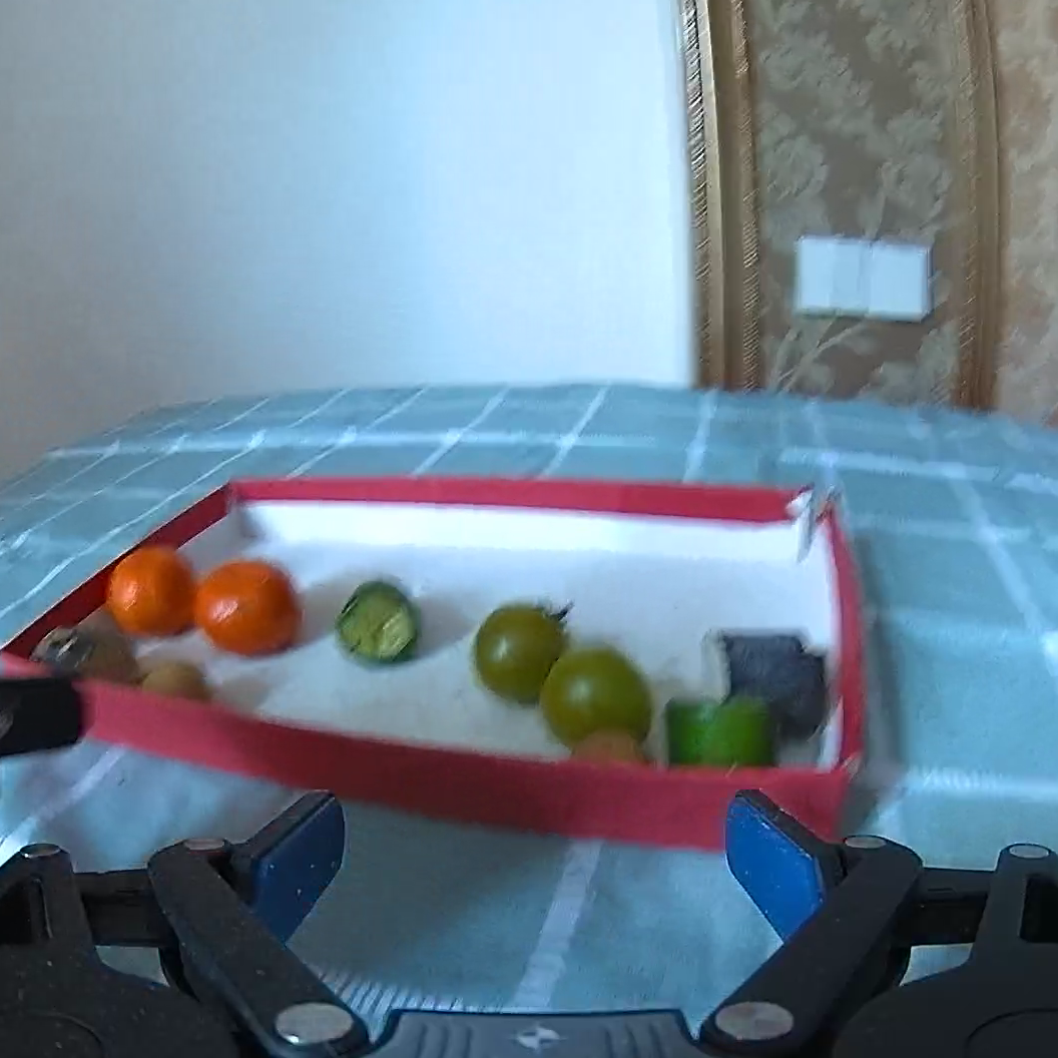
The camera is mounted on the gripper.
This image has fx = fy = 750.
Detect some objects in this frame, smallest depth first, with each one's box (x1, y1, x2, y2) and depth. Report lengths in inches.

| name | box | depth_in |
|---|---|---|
| green round fruit | [665, 695, 776, 767] | 7.4 |
| brown round object | [572, 728, 647, 764] | 8.0 |
| green round fruit | [540, 646, 652, 747] | 8.7 |
| brown round object | [140, 659, 212, 701] | 9.8 |
| green round fruit | [473, 604, 567, 705] | 9.8 |
| green round fruit | [335, 580, 420, 664] | 10.9 |
| orange fruit | [194, 560, 302, 656] | 11.1 |
| orange fruit | [106, 546, 195, 636] | 11.8 |
| red and white tray | [84, 479, 865, 848] | 13.2 |
| white light switch | [795, 236, 931, 321] | 30.3 |

